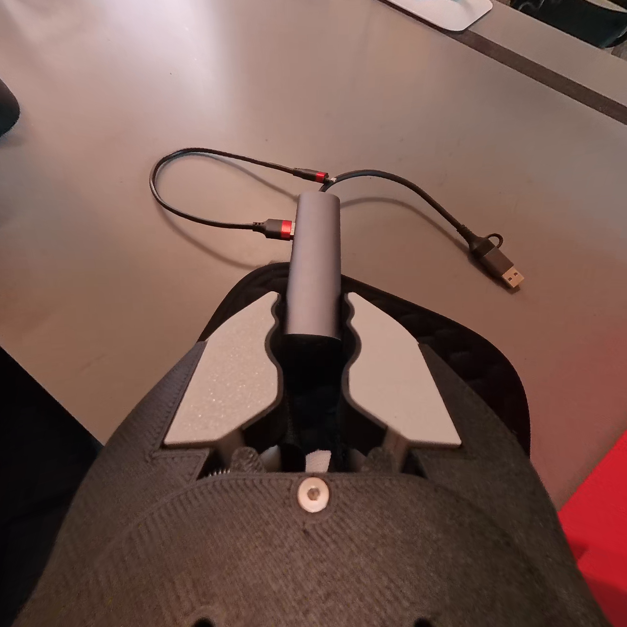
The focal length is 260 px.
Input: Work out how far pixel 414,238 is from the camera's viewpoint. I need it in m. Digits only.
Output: 0.204
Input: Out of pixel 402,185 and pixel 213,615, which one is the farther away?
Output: pixel 402,185
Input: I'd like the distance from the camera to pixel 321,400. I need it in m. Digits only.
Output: 0.131
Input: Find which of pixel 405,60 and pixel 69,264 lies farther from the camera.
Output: pixel 405,60
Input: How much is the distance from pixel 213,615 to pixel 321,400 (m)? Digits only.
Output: 0.095
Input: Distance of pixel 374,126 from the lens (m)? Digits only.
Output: 0.254
